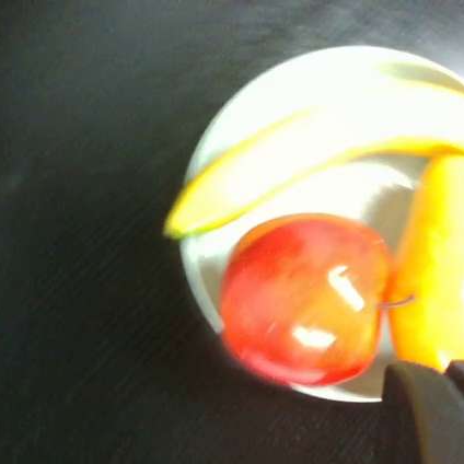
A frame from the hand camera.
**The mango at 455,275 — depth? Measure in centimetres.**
29.9 cm.

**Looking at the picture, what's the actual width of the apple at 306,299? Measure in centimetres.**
7.0 cm.

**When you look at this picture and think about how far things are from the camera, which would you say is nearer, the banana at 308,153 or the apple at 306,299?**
The apple.

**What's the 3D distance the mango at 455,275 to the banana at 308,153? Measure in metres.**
0.098 m.

